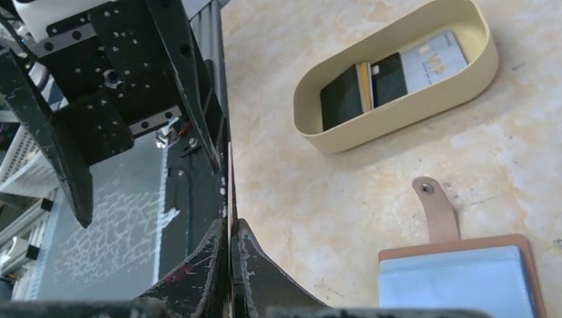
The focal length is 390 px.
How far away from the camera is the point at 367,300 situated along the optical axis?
32.3cm

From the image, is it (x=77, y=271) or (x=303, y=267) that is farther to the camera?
(x=77, y=271)

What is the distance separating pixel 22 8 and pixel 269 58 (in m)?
0.39

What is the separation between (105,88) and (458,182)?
11.07 inches

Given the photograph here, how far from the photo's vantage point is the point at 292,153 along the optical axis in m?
0.46

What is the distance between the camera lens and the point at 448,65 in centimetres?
37.7

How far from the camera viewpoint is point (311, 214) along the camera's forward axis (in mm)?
400

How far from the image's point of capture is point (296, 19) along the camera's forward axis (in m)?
0.60

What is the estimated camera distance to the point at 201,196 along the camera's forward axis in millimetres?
522

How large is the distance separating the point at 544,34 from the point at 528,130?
91mm

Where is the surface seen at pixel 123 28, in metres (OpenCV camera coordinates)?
(-0.105, -0.087, 0.255)

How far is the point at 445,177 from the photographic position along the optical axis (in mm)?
337

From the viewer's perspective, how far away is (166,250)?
504mm

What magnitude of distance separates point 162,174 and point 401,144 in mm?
380

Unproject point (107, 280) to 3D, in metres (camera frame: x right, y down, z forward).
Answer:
(-0.258, 0.180, 0.553)

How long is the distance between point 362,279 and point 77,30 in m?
0.29

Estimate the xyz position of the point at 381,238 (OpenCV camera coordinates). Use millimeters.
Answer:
(85, 68, 343)

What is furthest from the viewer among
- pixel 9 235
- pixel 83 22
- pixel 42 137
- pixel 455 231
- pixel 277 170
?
pixel 9 235

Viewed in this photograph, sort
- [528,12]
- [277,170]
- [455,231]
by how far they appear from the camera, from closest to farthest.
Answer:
[455,231]
[528,12]
[277,170]

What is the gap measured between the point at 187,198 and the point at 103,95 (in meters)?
0.28

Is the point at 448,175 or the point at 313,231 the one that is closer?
the point at 448,175

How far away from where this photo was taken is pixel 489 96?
0.35m

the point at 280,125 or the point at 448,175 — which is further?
the point at 280,125
